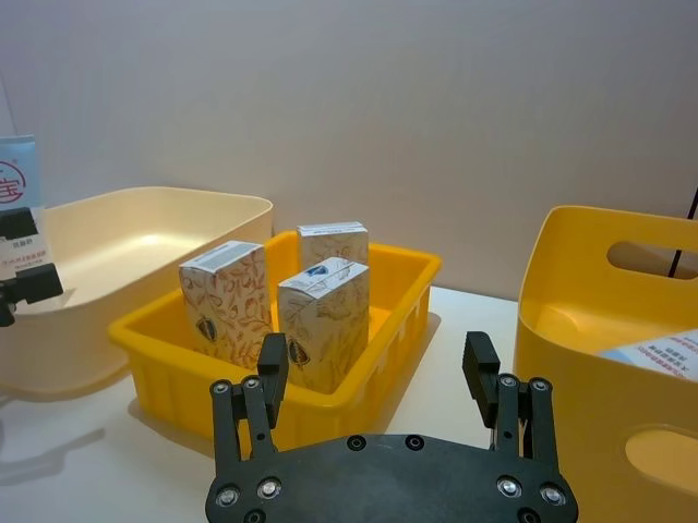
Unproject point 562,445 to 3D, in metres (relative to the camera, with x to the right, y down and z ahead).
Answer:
(0.107, 0.093, 0.215)

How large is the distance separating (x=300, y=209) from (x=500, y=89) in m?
0.277

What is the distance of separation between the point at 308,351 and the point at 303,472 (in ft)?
0.567

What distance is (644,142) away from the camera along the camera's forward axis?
0.396 m

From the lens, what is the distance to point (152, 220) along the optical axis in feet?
2.092

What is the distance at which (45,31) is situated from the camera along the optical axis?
62.9 cm

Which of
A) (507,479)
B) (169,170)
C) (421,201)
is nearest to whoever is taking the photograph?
(507,479)

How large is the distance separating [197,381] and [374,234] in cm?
32.0

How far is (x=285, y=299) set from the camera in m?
0.281

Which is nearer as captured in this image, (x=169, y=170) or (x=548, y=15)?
(x=548, y=15)

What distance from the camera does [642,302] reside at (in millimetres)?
397

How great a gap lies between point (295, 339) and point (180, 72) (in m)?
0.448

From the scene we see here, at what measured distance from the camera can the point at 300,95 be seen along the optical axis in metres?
0.507

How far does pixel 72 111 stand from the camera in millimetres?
670

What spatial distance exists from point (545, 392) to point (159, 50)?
61.7cm

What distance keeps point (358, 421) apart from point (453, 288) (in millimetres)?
287

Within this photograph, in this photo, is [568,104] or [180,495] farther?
[568,104]

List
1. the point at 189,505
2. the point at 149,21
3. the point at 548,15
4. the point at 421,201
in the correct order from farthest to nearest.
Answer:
the point at 149,21 > the point at 421,201 > the point at 548,15 > the point at 189,505

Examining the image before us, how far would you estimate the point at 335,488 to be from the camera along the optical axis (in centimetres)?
10.8

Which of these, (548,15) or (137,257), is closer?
(548,15)

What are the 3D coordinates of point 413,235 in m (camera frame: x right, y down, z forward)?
(0.076, -0.031, 0.517)

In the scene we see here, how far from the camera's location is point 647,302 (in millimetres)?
395

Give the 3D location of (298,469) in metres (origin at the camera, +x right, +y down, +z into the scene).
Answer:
(-0.014, 0.056, 0.114)
